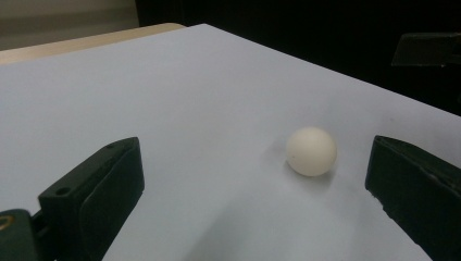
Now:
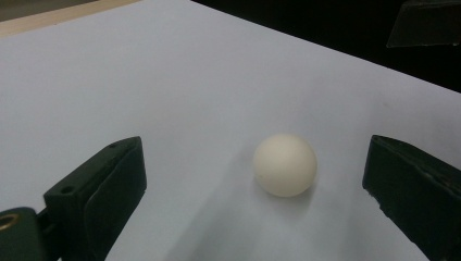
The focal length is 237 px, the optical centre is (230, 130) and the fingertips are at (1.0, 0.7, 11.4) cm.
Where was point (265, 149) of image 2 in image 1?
[297, 137]
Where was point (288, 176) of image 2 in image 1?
[315, 156]
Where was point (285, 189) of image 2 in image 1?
[311, 168]
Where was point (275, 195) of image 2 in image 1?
[302, 174]
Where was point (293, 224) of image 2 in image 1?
[316, 197]
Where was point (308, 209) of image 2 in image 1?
[329, 187]
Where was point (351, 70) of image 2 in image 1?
[362, 91]
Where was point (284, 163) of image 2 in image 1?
[312, 146]
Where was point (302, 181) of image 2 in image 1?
[326, 161]
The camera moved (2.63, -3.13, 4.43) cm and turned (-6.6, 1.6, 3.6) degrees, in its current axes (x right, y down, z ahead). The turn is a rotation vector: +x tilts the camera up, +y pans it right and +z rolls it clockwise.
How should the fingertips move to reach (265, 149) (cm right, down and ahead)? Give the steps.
In image 1: (297, 137)
Lens distortion: small
With the camera's turn undone = (297, 137) rotated by (6.6, -1.6, -3.6) degrees = (290, 106)
Disparity in y = 106 - 149 = -43 px
Pixels from centre = 106 - 130 = -24 px
Depth = (focal length * move down - pixels from centre * move ahead) / disparity = (237 * (-3.13) - (-24) * 4.43) / (-43) = (-741.81 - (-106.32)) / (-43) = -635.49 / (-43) = 14.8 cm
Right of the camera = (x - centre x) * depth / focal length = (265 - 230) * 14.8 / 237 = 2.2 cm
Down from the camera = (y - centre y) * depth / focal length = (149 - 130) * 14.8 / 237 = 1.2 cm
From the fingertips = (right, down, depth) - fingertips = (2.2, 1.2, 14.8) - (1.0, 0.7, 11.4) = (1.2, 0.5, 3.4) cm
Would the fingertips close on that exact spot? no
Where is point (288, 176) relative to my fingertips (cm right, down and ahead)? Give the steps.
In image 1: (315, 156)
Lens distortion: small
With the camera's turn undone = (315, 156) rotated by (6.6, -1.6, -3.6) degrees = (308, 123)
Disparity in y = 123 - 176 = -53 px
Pixels from centre = 123 - 130 = -7 px
Depth = (focal length * move down - pixels from centre * move ahead) / disparity = (237 * (-3.13) - (-7) * 4.43) / (-53) = (-741.81 - (-31.01)) / (-53) = -710.8 / (-53) = 13.4 cm
Right of the camera = (x - centre x) * depth / focal length = (288 - 230) * 13.4 / 237 = 3.3 cm
Down from the camera = (y - centre y) * depth / focal length = (176 - 130) * 13.4 / 237 = 2.6 cm
From the fingertips = (right, down, depth) - fingertips = (3.3, 2.6, 13.4) - (1.0, 0.7, 11.4) = (2.3, 1.9, 2.0) cm
Would the fingertips close on that exact spot? no
